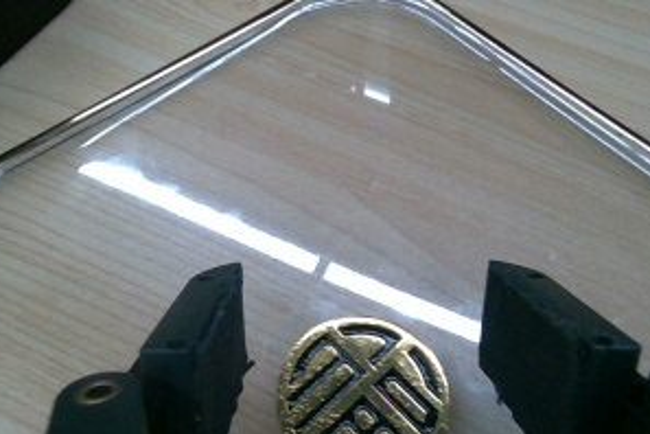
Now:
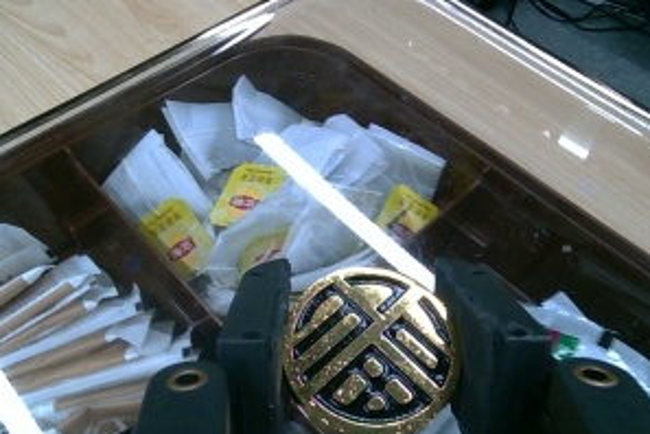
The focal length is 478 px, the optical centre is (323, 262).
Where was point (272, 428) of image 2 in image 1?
on the gripper
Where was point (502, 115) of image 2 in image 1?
out of view
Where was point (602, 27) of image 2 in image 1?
out of view
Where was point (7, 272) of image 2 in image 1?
out of view
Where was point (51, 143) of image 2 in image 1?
out of view
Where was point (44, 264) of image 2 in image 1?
out of view
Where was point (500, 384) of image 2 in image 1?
on the gripper
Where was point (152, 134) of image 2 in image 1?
out of view
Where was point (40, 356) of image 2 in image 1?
out of view
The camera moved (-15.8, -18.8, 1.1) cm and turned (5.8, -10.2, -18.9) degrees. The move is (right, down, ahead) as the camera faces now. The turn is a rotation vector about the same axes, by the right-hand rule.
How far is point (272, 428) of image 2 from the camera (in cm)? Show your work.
In image 1: it moves with the camera, so can't triangulate
Estimated depth ≈ 7.3 cm
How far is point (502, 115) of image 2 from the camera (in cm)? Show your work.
In image 1: out of view, so can't triangulate
Estimated depth ≈ 30.1 cm
